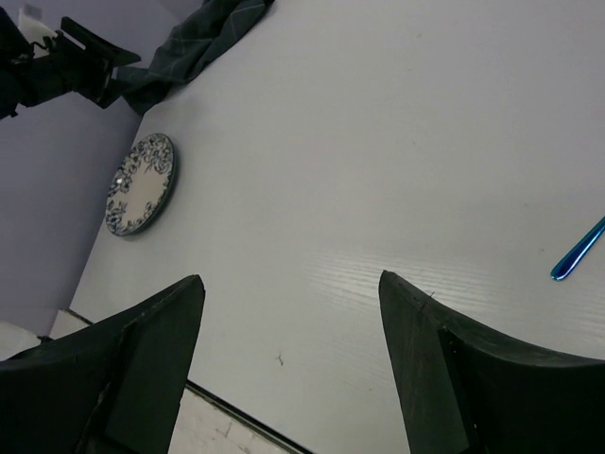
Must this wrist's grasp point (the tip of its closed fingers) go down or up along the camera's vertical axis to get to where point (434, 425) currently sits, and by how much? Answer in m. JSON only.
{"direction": "down", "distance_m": 0.027}

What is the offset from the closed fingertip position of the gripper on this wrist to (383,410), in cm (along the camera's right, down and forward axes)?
(8.0, 15.1, 20.1)

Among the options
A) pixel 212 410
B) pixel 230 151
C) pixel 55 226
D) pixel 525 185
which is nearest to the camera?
pixel 525 185

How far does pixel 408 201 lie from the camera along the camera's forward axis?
1.310 feet

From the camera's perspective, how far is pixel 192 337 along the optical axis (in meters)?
0.130

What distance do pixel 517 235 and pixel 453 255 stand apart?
0.058 metres

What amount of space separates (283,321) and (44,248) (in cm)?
59.4

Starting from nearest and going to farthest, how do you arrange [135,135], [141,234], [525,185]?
[525,185]
[141,234]
[135,135]

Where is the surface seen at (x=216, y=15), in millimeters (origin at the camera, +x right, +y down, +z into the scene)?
(-172, -421, 728)

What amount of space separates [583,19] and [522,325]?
296 millimetres

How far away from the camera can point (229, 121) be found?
637 millimetres

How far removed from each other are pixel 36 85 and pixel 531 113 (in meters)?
0.622

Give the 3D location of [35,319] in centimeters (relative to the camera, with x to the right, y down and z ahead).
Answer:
(-55.1, 18.3, 75.7)

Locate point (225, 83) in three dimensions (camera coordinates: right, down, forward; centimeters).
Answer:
(-14.5, -26.8, 68.4)

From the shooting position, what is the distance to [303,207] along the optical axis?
48.0 cm

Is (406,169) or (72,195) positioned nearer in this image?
(406,169)

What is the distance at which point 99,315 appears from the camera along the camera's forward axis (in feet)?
2.270

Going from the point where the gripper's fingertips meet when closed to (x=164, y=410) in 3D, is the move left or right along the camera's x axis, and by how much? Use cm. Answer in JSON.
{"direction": "left", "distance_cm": 3.5}

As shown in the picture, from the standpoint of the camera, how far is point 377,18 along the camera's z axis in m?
0.508

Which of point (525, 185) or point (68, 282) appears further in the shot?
point (68, 282)

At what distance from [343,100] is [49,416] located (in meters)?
0.488

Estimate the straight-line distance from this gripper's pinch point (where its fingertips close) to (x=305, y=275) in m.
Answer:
0.302

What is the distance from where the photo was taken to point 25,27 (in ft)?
1.805

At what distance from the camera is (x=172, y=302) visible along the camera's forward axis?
0.113 meters

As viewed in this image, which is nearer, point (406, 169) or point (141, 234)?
point (406, 169)

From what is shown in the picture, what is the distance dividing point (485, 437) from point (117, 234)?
744 mm

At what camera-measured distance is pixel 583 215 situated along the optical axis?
0.305 m
